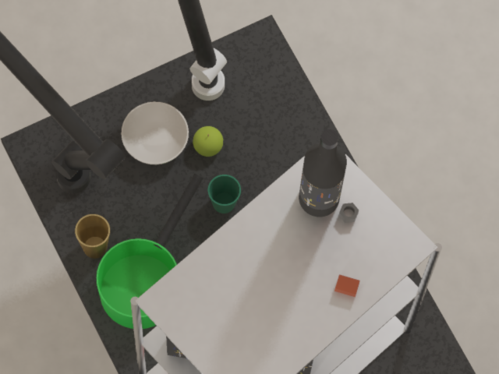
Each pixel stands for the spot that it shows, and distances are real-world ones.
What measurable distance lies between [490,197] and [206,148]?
1.103m

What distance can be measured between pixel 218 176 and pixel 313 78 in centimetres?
105.0

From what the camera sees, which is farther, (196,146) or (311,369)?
(196,146)

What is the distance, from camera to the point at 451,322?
4.855 meters

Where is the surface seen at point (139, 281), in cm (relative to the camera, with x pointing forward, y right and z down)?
(408.0, -23.2, 20.0)

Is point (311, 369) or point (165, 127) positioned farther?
point (165, 127)

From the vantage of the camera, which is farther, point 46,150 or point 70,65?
point 70,65

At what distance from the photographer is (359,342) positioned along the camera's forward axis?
148.10 inches

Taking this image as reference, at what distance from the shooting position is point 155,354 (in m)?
3.743

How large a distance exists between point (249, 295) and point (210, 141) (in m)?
0.699

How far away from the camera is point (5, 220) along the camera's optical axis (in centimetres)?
491.8

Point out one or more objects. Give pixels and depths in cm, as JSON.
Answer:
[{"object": "bottle", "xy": [323, 176], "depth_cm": 338.0}, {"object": "bowl", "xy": [154, 132], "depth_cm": 419.8}]

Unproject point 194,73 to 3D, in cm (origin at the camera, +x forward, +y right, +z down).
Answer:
(414.1, -11.8, -24.3)

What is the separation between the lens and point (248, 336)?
11.419 feet

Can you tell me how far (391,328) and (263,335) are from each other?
634 mm

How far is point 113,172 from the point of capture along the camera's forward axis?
416.8cm

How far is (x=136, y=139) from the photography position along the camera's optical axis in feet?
13.740

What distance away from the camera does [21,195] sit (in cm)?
494.3
